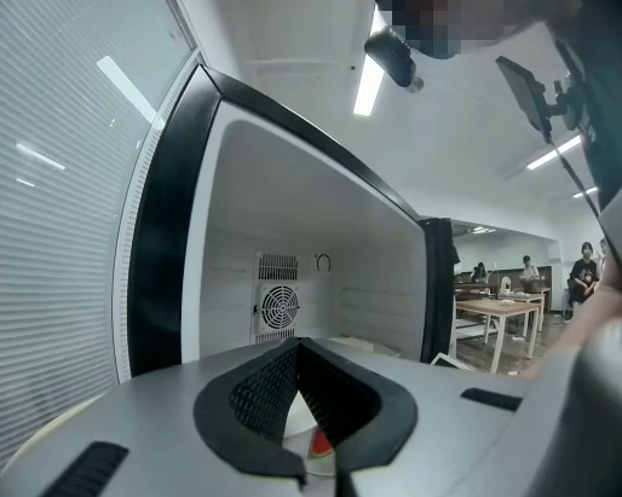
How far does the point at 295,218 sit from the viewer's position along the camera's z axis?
24.7 centimetres

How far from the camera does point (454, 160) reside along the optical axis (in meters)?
2.87

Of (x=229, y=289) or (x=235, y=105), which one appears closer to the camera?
(x=235, y=105)

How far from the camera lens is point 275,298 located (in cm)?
32.2

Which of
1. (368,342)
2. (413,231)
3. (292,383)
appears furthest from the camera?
(368,342)

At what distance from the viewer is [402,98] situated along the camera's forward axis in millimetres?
2084

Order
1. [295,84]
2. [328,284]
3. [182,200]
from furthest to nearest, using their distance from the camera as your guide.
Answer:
[295,84], [328,284], [182,200]

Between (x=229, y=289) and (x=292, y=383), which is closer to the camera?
(x=292, y=383)

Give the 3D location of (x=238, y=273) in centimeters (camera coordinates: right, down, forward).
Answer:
(-11.9, 4.2, 28.8)

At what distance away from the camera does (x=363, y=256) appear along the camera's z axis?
16.27 inches

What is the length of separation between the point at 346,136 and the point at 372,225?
10.687 ft

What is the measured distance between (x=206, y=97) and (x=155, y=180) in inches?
2.14

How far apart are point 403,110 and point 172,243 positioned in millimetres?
3412

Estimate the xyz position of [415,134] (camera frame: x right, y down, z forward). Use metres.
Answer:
(1.839, -1.966, 2.698)

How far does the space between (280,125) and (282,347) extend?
137 millimetres

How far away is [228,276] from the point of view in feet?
0.90

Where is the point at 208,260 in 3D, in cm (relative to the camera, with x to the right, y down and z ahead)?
(-15.5, 1.8, 25.4)

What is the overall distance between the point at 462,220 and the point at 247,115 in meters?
3.95

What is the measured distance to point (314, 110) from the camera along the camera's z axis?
8.022ft

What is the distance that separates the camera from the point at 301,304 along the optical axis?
37.5cm

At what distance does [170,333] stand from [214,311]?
224mm

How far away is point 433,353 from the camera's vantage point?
29.3 cm

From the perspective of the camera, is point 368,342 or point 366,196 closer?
point 366,196
